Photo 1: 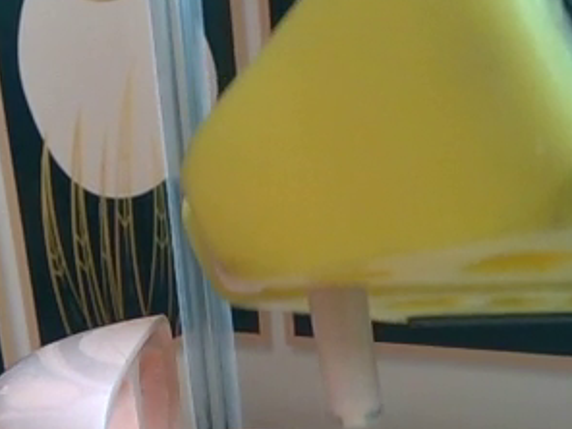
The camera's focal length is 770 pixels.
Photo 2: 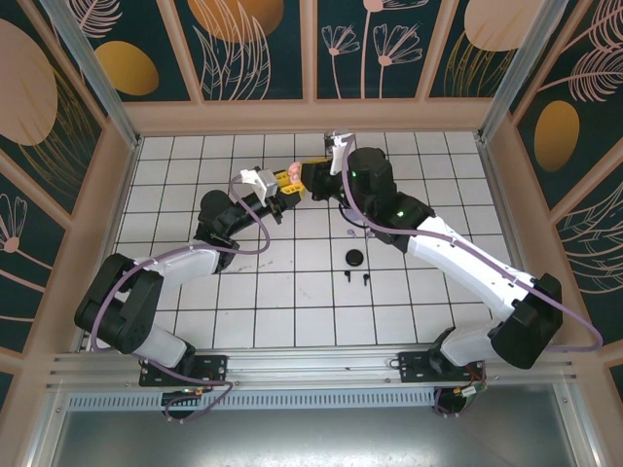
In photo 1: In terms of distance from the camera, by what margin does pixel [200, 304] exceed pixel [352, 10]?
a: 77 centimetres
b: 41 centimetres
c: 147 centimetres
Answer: a
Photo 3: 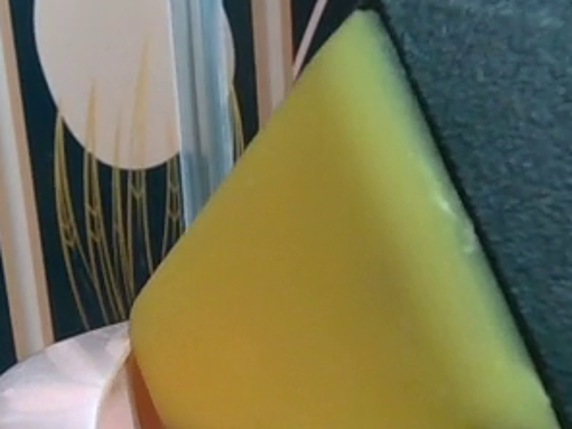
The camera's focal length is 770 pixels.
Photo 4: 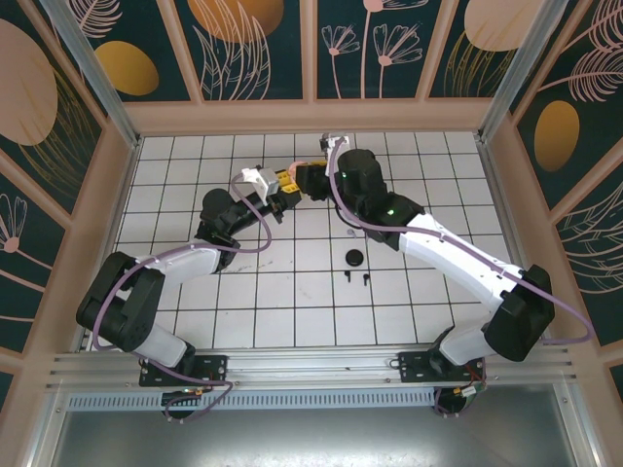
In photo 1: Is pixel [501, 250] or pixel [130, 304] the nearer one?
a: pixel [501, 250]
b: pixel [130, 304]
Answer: a
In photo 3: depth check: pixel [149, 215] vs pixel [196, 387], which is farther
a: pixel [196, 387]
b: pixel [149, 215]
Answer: b
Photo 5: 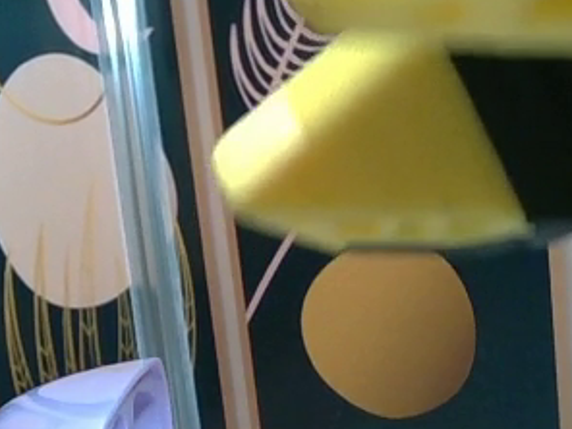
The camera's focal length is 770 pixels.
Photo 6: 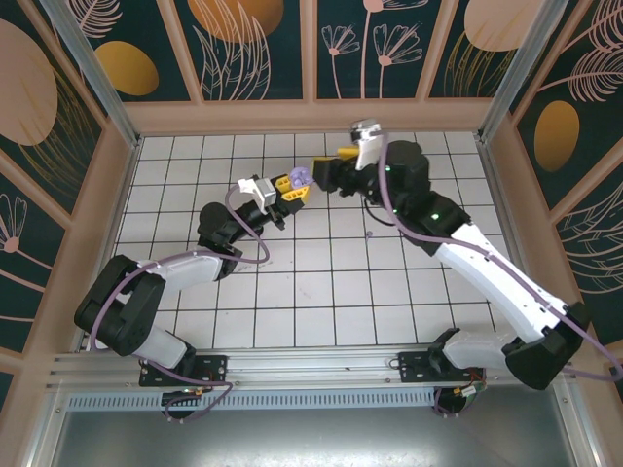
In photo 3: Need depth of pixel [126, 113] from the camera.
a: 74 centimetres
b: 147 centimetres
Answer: a
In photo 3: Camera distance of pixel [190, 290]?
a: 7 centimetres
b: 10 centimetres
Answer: a
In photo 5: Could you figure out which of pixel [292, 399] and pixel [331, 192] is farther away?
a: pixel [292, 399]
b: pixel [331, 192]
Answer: a
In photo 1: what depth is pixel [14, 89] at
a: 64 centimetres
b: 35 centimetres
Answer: a
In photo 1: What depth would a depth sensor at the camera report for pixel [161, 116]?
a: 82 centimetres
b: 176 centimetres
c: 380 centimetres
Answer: a
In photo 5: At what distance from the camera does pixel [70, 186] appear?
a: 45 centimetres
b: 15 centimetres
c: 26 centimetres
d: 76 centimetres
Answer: d
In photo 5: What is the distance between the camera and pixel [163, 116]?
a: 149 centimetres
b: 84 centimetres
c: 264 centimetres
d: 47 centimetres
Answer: b
